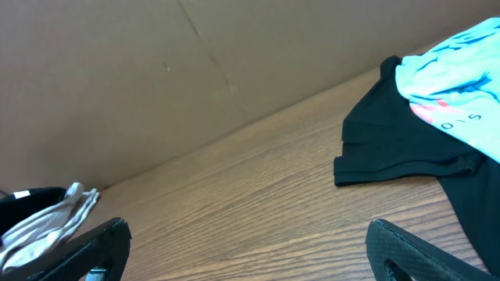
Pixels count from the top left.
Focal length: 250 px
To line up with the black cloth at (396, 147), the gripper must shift right.
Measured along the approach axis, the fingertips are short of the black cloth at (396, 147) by 0.217 metres.
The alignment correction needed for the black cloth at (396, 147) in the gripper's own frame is 0.188 metres to the right and 0.072 metres down.
